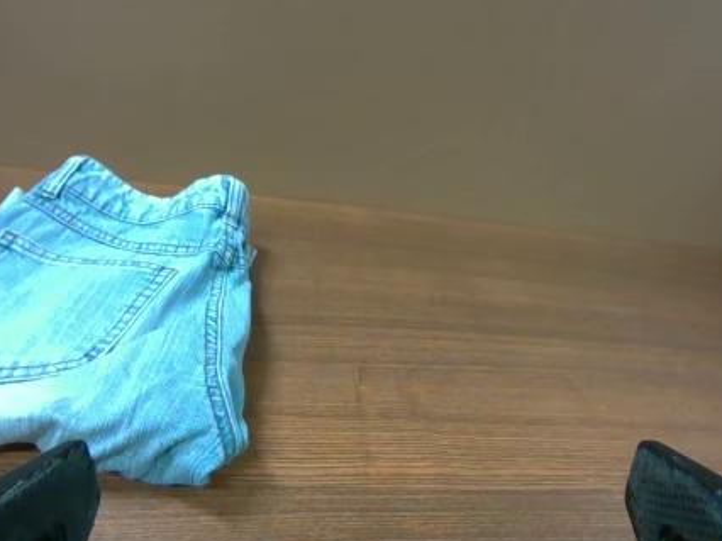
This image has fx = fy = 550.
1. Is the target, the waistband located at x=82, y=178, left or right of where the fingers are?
left
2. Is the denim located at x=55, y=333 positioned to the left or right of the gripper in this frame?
left
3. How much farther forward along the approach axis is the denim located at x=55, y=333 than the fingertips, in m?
0.20
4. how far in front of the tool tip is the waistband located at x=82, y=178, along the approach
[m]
0.34
